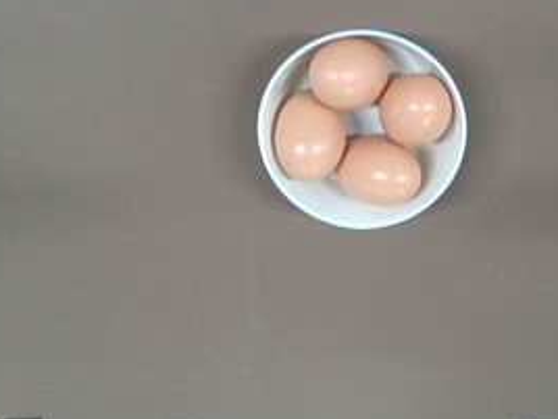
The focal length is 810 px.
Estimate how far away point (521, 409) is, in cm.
57.7
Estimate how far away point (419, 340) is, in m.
0.561
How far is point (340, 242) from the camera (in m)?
0.537
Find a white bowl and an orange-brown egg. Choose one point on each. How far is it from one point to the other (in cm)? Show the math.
White bowl: pixel (321, 199), depth ≈ 49.1 cm
Orange-brown egg: pixel (382, 176), depth ≈ 46.3 cm
Difference in the image plane ≈ 3.8 cm
Depth difference = 49.1 - 46.3 = 2.8 cm
Distance = √(difference in the image plane² + depth difference²) = √(3.8² + 2.8²) = 4.7 cm
